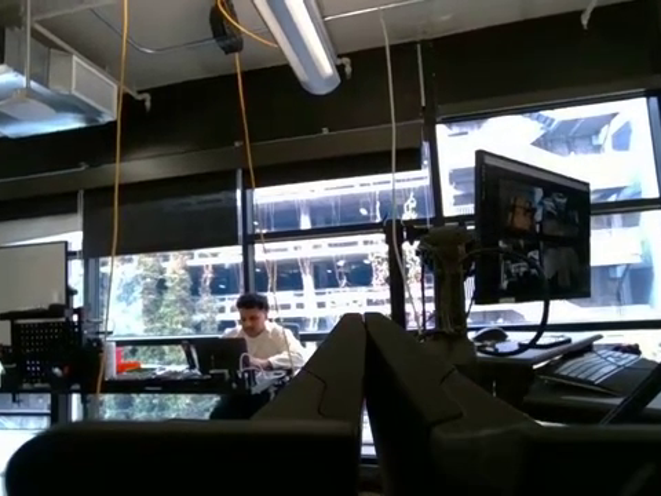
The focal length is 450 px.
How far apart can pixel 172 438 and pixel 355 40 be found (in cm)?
359.9

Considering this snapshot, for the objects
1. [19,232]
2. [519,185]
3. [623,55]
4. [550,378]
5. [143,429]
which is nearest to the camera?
[143,429]

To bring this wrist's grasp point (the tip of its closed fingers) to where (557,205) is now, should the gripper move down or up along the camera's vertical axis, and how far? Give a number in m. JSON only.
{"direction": "up", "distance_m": 0.140}

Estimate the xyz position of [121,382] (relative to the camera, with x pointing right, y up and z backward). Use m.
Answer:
(-1.031, -0.663, -2.154)

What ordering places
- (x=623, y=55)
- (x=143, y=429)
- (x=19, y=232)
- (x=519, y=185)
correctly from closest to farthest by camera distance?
(x=143, y=429) → (x=519, y=185) → (x=623, y=55) → (x=19, y=232)

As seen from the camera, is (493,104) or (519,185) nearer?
(519,185)

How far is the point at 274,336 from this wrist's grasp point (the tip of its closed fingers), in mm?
2802

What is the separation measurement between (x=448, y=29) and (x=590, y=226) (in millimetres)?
2361

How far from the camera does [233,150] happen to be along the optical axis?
3426 mm

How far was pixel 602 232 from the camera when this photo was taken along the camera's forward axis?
3147 millimetres

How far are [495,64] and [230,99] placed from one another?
198.6cm

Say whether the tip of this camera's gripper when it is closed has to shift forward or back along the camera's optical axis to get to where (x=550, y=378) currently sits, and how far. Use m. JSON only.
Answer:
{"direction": "forward", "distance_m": 0.942}

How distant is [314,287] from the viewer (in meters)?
3.327

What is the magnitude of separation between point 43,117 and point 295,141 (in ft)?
6.134

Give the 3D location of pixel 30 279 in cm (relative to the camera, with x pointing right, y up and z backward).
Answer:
(-231.8, -24.0, -335.2)

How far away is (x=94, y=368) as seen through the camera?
2153mm

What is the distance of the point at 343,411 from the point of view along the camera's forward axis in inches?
2.39

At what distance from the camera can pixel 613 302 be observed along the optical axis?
308.6 centimetres

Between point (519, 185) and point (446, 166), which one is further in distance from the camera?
point (446, 166)

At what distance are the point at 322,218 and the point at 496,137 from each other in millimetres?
1393

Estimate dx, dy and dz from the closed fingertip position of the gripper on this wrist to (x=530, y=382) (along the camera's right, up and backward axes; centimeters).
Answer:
(46.2, -29.5, -94.1)

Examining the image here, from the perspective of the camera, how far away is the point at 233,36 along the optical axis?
3008mm

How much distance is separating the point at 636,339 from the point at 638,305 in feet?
0.764

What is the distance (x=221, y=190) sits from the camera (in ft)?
11.297

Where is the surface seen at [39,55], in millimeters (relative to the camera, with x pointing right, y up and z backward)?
(-1970, 1298, -2938)

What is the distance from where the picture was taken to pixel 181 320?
3382mm
